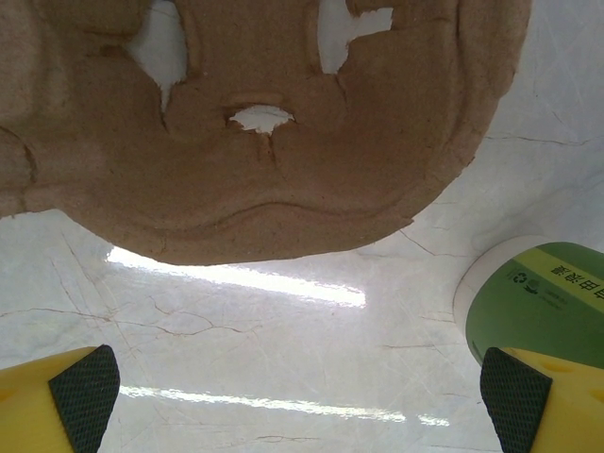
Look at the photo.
If the photo is trimmed a little at a time from the top, which of the green cup seen at (533, 302) or the brown pulp cup carrier seen at (254, 151) gets cut off first?
Answer:
The brown pulp cup carrier.
Suppose something hits the brown pulp cup carrier seen at (254, 151) on the side opposite the green cup seen at (533, 302). Does the brown pulp cup carrier seen at (254, 151) move left or right in the image?
Answer:
Right.
Reading across the image the way English is read, which one comes later, the brown pulp cup carrier seen at (254, 151) or the green cup seen at (533, 302)?
Answer:
The green cup.
